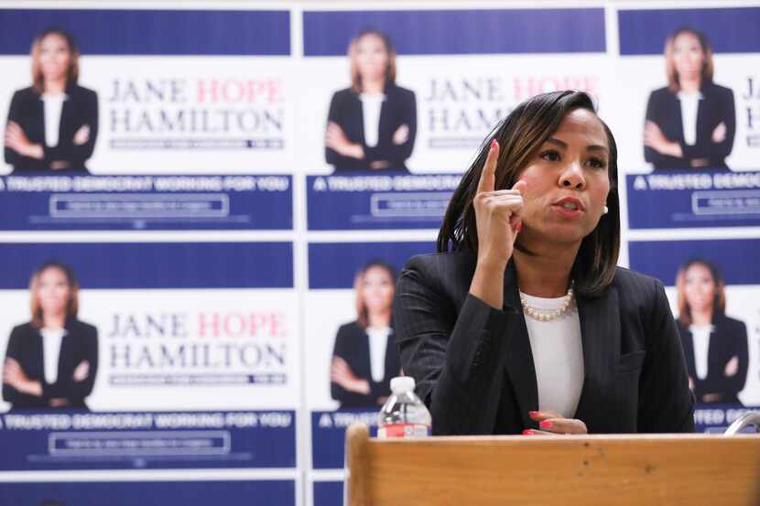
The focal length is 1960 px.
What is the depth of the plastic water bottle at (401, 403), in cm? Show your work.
Endpoints: (404, 375), (404, 438)
True size ≈ 10.1 cm
Apparent size = 438 − 375 = 63 px
Distance = focal length × true size / apparent size = 1960 × 10.1 / 63 = 314.2 cm
